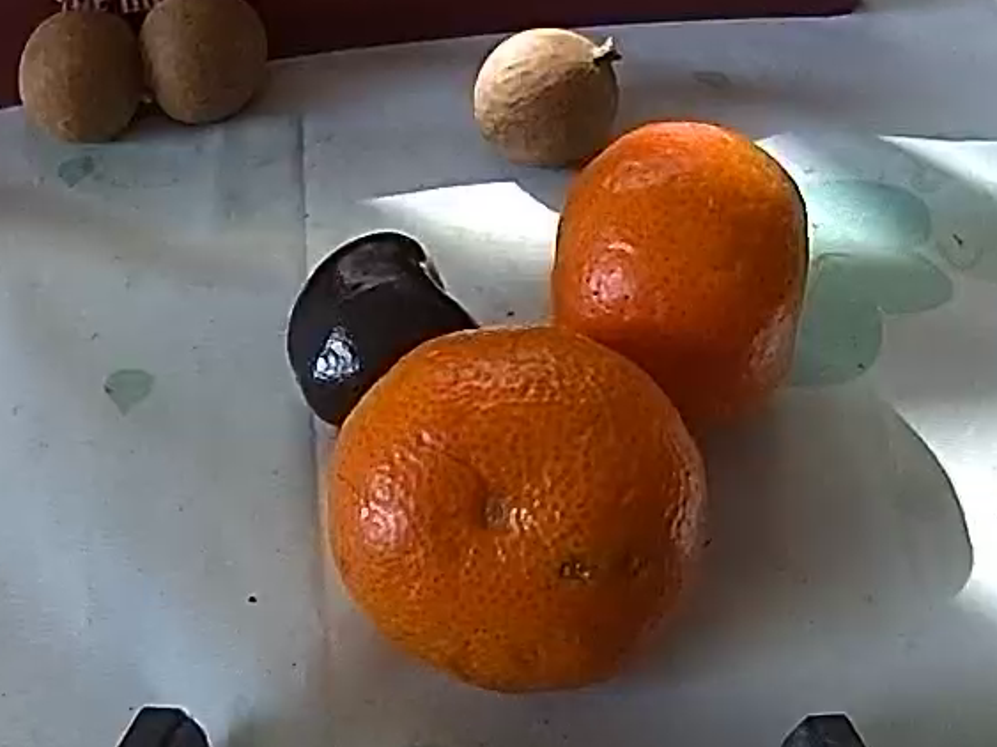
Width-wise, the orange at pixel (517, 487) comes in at 4.0 cm.
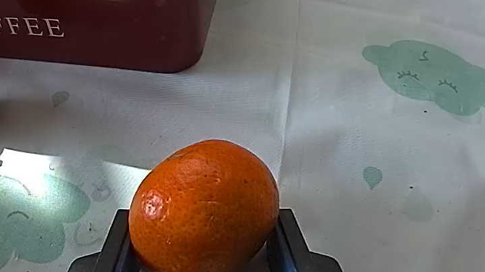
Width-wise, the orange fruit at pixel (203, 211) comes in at 3.9 cm.
